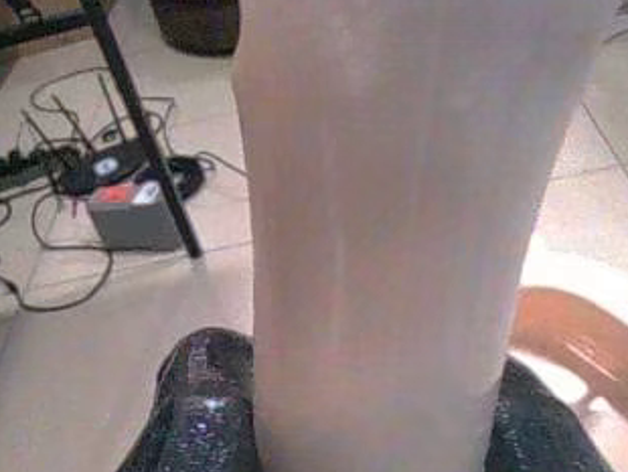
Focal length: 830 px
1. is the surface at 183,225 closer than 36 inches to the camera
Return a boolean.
False
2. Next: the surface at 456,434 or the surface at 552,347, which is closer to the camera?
The surface at 456,434.
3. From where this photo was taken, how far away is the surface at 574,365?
21.7 inches.
